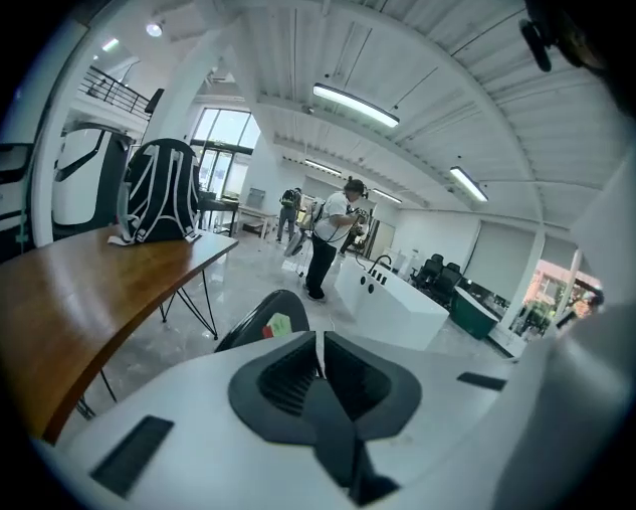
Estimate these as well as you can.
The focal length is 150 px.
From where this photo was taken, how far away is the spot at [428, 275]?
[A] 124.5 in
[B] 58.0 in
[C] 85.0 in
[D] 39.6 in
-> [A] 124.5 in
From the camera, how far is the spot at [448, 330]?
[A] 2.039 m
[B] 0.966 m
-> [A] 2.039 m
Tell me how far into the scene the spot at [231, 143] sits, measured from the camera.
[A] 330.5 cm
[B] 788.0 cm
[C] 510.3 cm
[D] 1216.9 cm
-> [C] 510.3 cm
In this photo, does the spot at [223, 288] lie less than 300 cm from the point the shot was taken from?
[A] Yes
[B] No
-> [A] Yes
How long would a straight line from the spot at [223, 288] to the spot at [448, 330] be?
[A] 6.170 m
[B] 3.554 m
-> [B] 3.554 m
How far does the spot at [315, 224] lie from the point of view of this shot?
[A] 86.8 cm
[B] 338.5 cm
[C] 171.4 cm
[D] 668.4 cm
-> [C] 171.4 cm
